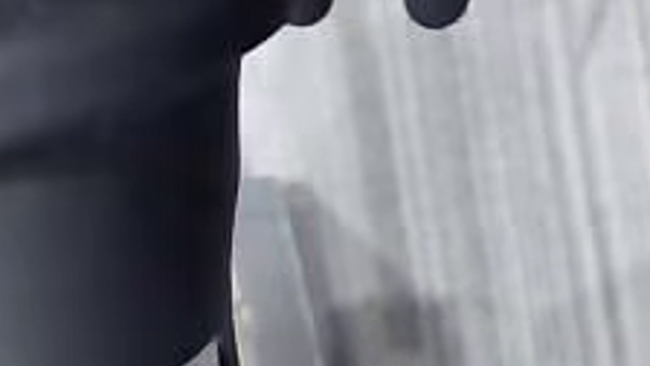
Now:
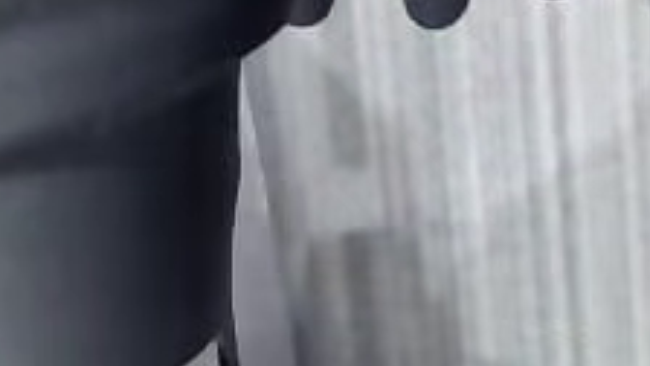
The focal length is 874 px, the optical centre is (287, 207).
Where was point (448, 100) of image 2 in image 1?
[501, 286]
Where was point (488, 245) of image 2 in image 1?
out of view
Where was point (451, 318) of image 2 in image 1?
out of view
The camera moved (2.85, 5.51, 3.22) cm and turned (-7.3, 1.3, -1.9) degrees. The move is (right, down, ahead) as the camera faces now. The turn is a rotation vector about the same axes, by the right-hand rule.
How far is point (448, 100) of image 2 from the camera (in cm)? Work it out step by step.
Match in image 1: (501, 286)
Lens distortion: small
Without the rotation = (501, 286) rotated by (7.3, -1.3, 1.9) degrees = (478, 181)
Shift in y = 181 - 100 = 81 px
Pixels from centre = 181 - 207 = -26 px
Depth = (focal length * move down - pixels from centre * move ahead) / shift = (874 * 5.51 - (-26) * 3.22) / 81 = (4815.74 - (-83.72)) / 81 = 4899.46 / 81 = 60.5 cm
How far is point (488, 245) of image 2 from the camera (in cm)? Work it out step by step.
Match in image 1: out of view, so can't triangulate
Estimated depth ≈ 60.2 cm
